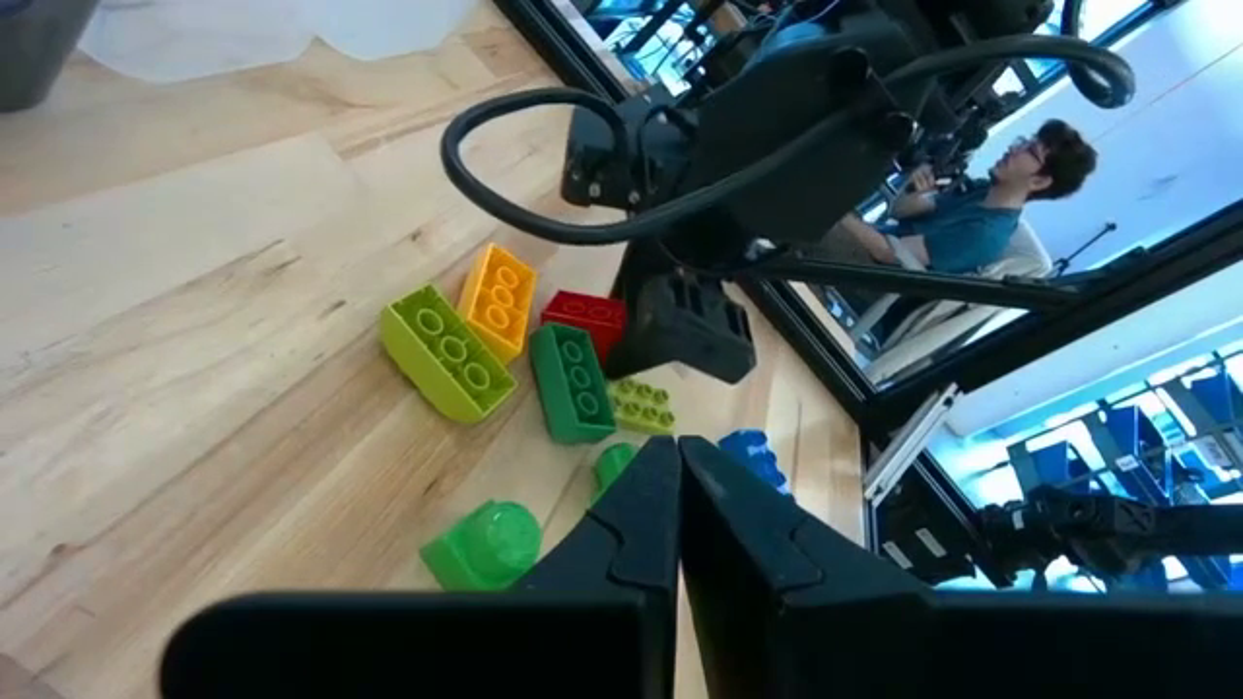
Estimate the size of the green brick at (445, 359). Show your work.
Physical span ≈ 6.4 cm
Edges: (396, 303), (490, 411)
Span in the image = √((490 - 396)² + (411 - 303)²) = 143 px
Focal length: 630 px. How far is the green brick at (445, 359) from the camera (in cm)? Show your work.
Distance = focal length × physical span / span in the image = 630 × 6.4 / 143 = 28.2 cm
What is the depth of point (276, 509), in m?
0.216
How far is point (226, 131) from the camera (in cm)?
28.4
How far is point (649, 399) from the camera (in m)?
0.400
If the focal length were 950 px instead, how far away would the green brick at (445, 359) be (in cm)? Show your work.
Distance = focal length × physical span / span in the image = 950 × 6.4 / 143 = 42.5 cm
